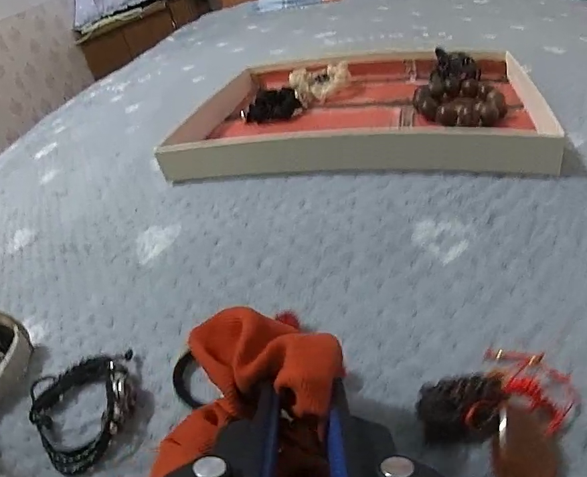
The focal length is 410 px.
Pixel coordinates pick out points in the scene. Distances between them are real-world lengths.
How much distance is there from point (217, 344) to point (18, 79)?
1981 mm

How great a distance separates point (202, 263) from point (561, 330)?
0.212 m

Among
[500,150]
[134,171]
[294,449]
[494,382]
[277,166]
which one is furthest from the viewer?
[134,171]

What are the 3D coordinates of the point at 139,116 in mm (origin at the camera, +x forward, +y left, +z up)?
(592, 237, 194)

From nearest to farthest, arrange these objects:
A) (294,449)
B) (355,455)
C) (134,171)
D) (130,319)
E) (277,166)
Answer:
(355,455) < (294,449) < (130,319) < (277,166) < (134,171)

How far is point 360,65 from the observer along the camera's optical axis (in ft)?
1.552

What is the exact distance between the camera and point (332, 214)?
0.271 m

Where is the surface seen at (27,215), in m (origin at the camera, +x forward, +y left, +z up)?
(0.404, 0.306, 0.034)

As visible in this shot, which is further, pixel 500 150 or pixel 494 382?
pixel 500 150

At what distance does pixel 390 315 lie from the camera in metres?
0.196

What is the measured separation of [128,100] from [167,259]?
22.35 inches

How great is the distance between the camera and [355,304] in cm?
20.7

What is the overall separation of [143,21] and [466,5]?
4.798 ft

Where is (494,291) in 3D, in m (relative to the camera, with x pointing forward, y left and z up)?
(0.192, -0.103, -0.025)

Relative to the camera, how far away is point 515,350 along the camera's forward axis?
0.162 meters

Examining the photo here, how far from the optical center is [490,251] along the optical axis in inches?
8.42

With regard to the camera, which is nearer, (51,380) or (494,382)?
(494,382)

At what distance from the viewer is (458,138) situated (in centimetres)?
26.3

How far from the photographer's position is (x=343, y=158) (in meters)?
0.301

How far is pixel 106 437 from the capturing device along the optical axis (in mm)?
158

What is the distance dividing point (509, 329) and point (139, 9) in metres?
2.051

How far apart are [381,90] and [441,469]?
39.9cm

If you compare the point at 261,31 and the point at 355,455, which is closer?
the point at 355,455
